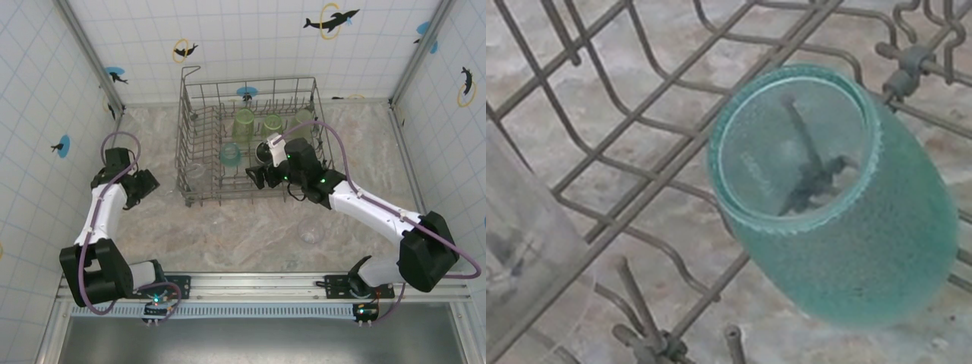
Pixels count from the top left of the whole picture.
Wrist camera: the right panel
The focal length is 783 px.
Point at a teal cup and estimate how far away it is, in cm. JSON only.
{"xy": [833, 197], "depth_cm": 23.4}
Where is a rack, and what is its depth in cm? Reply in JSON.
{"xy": [644, 356], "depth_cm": 30.7}
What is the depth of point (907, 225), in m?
0.249
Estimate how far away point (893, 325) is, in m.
0.336
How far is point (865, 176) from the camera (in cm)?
22.4
